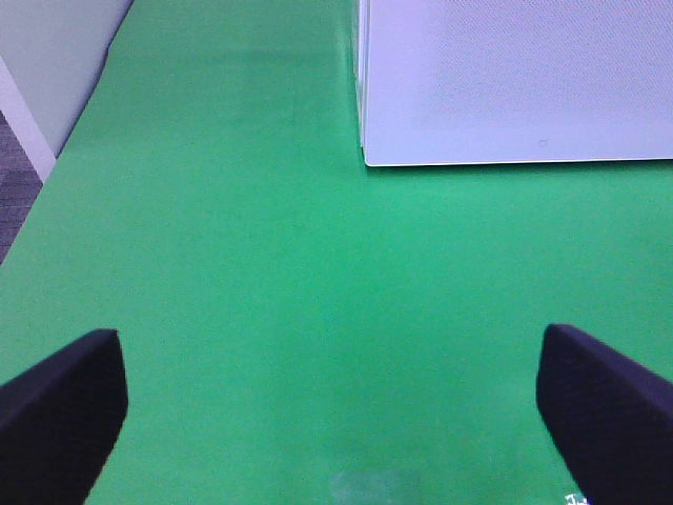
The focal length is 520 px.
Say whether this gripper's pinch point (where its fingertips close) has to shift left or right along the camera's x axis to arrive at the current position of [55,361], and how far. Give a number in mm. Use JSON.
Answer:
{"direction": "left", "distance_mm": 53}

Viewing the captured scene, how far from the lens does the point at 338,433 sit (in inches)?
13.76

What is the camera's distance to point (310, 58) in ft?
2.265

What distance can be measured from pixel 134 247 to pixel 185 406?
0.171 m

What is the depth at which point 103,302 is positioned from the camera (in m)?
0.435

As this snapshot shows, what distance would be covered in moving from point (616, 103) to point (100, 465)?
0.501m

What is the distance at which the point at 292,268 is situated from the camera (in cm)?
45.0

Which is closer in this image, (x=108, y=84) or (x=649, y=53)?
(x=649, y=53)

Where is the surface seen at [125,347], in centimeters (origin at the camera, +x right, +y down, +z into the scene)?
(-16.1, 9.1, 40.3)

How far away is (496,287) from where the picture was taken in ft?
1.398

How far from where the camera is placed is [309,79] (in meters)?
0.656

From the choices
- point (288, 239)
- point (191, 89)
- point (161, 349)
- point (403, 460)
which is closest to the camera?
point (403, 460)

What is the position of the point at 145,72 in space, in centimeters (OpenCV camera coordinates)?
(-24.8, -20.7, 68.6)

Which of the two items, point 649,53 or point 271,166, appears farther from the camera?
point 271,166

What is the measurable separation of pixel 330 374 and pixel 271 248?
134 millimetres

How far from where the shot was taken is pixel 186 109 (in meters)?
0.623

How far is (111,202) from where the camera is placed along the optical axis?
0.519 m

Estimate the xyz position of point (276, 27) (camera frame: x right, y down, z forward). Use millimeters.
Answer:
(-84, -291, 753)

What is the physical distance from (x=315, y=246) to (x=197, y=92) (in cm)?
30.4

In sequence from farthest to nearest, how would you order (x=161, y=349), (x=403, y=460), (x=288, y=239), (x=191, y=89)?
1. (x=191, y=89)
2. (x=288, y=239)
3. (x=161, y=349)
4. (x=403, y=460)

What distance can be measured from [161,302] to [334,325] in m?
0.147

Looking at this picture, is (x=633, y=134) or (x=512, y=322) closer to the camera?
(x=512, y=322)

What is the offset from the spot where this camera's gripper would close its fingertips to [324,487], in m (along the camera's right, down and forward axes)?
(-0.006, 0.129, 0.206)

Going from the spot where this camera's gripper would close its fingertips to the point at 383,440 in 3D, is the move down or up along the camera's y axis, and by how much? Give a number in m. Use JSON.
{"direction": "down", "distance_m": 0.108}

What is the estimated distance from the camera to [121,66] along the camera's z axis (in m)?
0.700

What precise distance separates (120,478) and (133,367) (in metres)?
0.079

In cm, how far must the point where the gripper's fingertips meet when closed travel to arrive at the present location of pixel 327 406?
25.9
